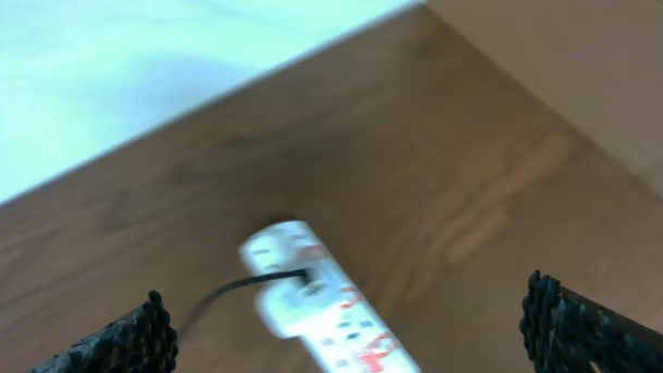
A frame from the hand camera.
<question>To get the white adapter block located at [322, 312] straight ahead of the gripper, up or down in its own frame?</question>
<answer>down</answer>
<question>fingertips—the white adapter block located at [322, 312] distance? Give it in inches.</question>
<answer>8.8</answer>
